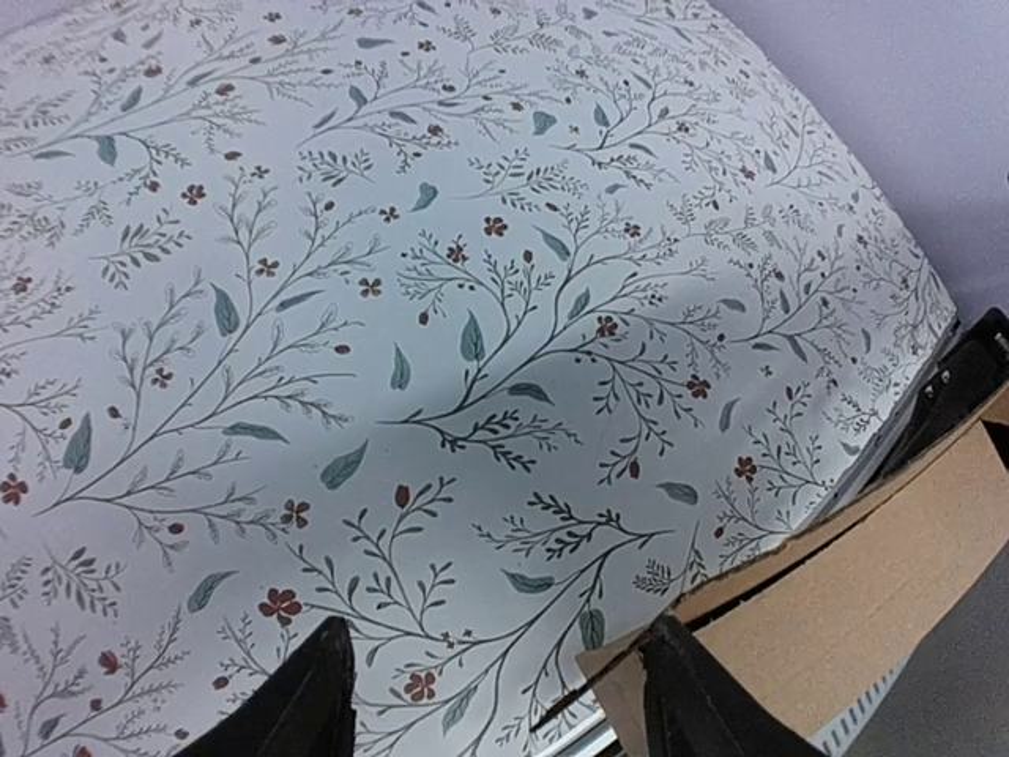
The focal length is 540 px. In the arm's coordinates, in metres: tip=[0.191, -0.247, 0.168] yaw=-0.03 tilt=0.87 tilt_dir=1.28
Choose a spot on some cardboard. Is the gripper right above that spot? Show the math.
Cardboard: pixel (888, 566)
Where the gripper would land: (400, 608)
Gap right in the image ≈ 0.131 m
Gap up in the image ≈ 0.006 m
Image right, in the arm's axes = (cos(yaw), sin(yaw)) = (cos(-0.03), sin(-0.03)) = (1.000, -0.030)
Image up, in the arm's axes = (-sin(yaw), cos(yaw)) = (0.030, 1.000)
Move = gap right × image right + gap up × image up = 0.131 × (1.000, -0.030) + 0.006 × (0.030, 1.000) = (0.131, 0.002) m
New position = tip + move = (0.191, -0.247) + (0.131, 0.002) = (0.322, -0.245) m
Length of the move = √(0.131² + 0.002²) = 0.131 m
Lined up (within 0.02 m)? 0.131 ≥ 0.02, so no
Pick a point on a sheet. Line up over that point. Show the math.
Sheet: pixel (453, 324)
Where the gripper would land: (400, 608)
Gap right in the image ≈ 0.021 m
Gap up in the image ≈ 0.156 m
Image right, in the arm's axes = (cos(yaw), sin(yaw)) = (cos(-0.03), sin(-0.03)) = (1.000, -0.030)
Image up, in the arm's axes = (-sin(yaw), cos(yaw)) = (0.030, 1.000)
Move = gap right × image right + gap up × image up = 0.021 × (1.000, -0.030) + 0.156 × (0.030, 1.000) = (0.026, 0.155) m
New position = tip + move = (0.191, -0.247) + (0.026, 0.155) = (0.217, -0.092) m
Length of the move = √(0.026² + 0.155²) = 0.157 m
Lined up before moving (within 0.02 m)? 0.157 ≥ 0.02, so no
